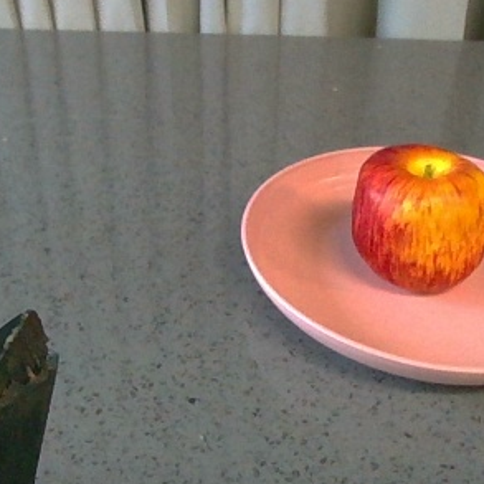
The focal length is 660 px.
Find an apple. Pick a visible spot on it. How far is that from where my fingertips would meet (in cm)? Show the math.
Where the fingertips would meet: at (310, 320), depth ≈ 10.2 cm
Apple: at (423, 204), depth ≈ 30.6 cm
Forward = object depth - fingertip depth = 30.6 - 10.2 = 20.4 cm
Right of the fingertips ≈ 7.0 cm
Down from the fingertips ≈ -1.1 cm
Straight-line distance = √(forward² + right² + down²) = √(20.4² + 7.0² + (-1.1)²) = 21.6 cm
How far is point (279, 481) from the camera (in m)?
0.248
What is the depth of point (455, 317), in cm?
32.4
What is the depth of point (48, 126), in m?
0.522
